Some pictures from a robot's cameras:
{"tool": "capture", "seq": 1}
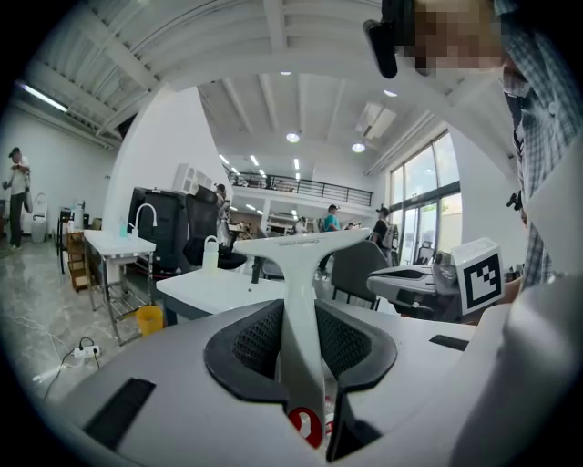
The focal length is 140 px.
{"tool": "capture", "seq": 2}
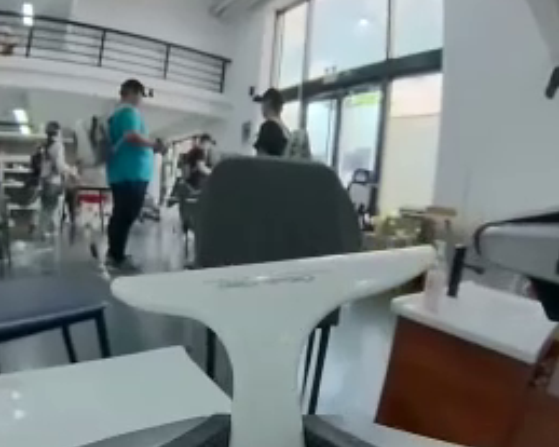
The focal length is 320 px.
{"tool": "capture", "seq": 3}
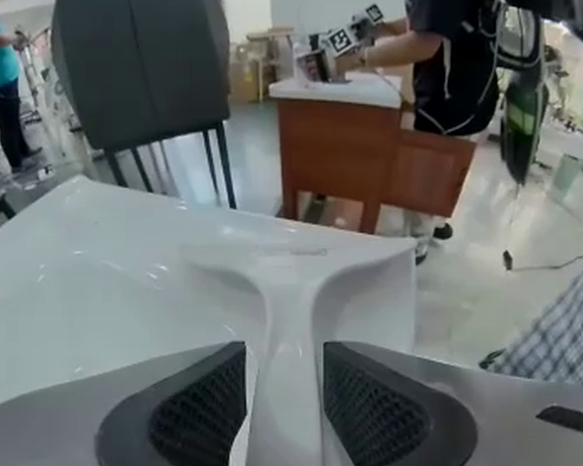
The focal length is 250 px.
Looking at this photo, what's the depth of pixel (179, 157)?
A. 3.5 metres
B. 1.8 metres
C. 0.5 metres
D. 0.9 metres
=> B.
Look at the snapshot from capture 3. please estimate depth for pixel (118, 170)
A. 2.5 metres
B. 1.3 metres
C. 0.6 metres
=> C.
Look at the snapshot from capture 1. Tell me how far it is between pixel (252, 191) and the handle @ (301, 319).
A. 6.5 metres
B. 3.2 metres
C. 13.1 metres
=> A.
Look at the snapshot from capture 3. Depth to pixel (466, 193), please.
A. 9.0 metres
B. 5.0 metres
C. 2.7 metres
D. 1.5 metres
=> D.
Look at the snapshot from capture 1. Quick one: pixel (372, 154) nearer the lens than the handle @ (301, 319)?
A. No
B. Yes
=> A.
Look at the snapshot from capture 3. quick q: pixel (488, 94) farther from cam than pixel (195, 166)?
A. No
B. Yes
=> A.
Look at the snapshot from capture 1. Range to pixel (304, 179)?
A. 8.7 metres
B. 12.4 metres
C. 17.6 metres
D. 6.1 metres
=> D.
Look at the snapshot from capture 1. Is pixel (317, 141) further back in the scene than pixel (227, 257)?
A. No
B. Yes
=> B.
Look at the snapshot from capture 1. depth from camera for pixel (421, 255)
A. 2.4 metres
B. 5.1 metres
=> A.
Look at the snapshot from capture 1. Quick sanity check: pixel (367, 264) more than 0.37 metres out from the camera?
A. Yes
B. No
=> A.
